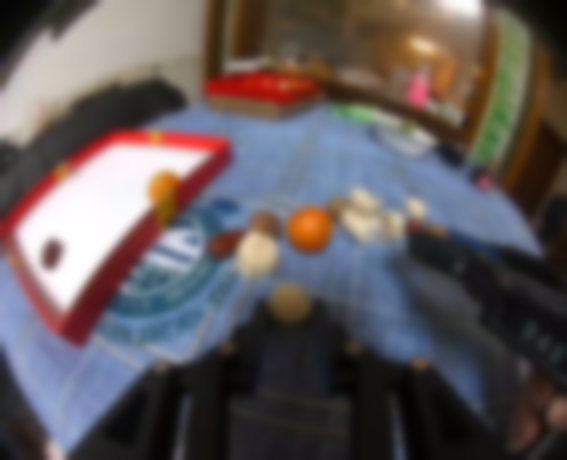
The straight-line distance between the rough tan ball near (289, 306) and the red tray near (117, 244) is 0.121m.
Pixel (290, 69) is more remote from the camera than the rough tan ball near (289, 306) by 0.616m.
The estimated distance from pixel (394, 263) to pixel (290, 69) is 1.008m.
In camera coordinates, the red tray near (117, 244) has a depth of 0.116m.
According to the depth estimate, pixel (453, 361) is 0.108m from the camera.
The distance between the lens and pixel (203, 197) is 0.201m.
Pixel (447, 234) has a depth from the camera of 0.112m.
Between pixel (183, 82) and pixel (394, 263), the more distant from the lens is pixel (183, 82).
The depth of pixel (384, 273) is 0.158m.
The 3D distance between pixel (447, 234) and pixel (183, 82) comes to 1.695m.
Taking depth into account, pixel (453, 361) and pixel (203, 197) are 0.260m apart.
